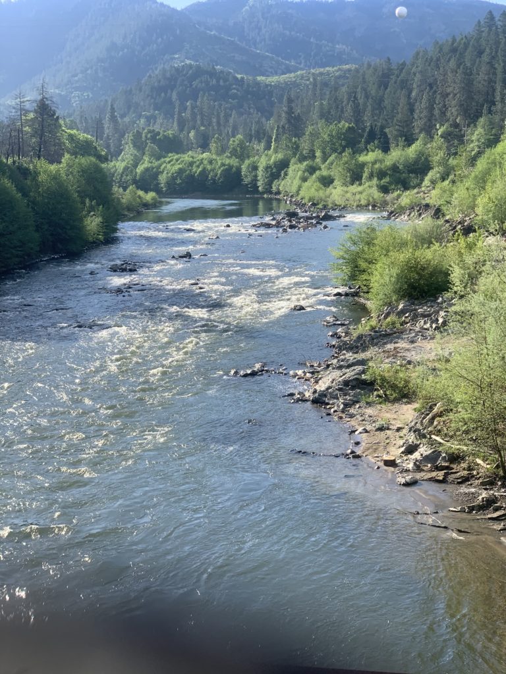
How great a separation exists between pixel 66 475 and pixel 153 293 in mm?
28407

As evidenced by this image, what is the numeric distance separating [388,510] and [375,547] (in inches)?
72.8

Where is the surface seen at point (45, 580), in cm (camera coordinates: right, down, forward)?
(-508, 597, 1623)

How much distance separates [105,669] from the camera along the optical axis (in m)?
13.4

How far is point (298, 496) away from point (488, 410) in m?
6.04

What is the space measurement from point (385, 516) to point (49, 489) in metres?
10.1

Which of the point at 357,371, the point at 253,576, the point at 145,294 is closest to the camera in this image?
the point at 253,576

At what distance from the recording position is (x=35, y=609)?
1523 cm

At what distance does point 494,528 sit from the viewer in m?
17.3

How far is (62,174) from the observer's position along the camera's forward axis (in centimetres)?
7431

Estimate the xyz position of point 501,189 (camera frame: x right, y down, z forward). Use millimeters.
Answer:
(21638, -12845, 57750)

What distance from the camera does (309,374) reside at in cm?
3030

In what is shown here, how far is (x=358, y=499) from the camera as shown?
765 inches

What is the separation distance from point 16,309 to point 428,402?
29570 millimetres

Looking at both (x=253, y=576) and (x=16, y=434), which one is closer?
(x=253, y=576)

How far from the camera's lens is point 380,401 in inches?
1040

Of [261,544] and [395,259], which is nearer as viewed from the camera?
[261,544]

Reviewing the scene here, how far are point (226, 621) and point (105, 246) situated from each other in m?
62.7

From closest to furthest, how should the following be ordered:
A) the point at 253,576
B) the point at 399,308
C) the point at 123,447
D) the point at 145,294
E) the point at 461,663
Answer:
1. the point at 461,663
2. the point at 253,576
3. the point at 123,447
4. the point at 399,308
5. the point at 145,294

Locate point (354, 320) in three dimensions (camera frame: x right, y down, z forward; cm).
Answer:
(611, -98, 4000)

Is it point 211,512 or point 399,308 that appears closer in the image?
point 211,512

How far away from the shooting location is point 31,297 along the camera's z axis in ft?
155

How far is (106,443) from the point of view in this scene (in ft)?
77.0
